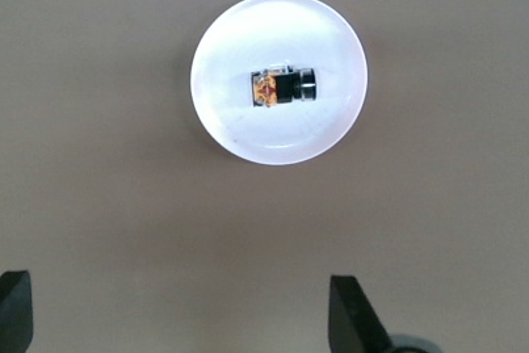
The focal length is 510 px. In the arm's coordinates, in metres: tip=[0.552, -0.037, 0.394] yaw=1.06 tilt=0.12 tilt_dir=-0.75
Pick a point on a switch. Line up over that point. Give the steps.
Switch: pixel (282, 88)
Spot straight below the gripper: (214, 75)
Offset right in the picture ≈ 0.070 m
Offset up in the picture ≈ -0.009 m
Picture right, in the arm's axes = (cos(yaw), sin(yaw)) = (cos(1.06), sin(1.06)) = (0.489, 0.872)
Picture up, in the arm's axes = (-sin(yaw), cos(yaw)) = (-0.872, 0.489)
Move = offset right * picture right + offset up * picture up = 0.070 * (0.489, 0.872) + (-0.009) * (-0.872, 0.489) = (0.042, 0.057) m
Goal = tip + move = (0.552, -0.037) + (0.042, 0.057) = (0.594, 0.020) m
Distance to move = sqrt(0.042^2 + 0.057^2) = 0.071 m
Lined up to begin with (within 0.02 m)? 0.071 >= 0.02, so no
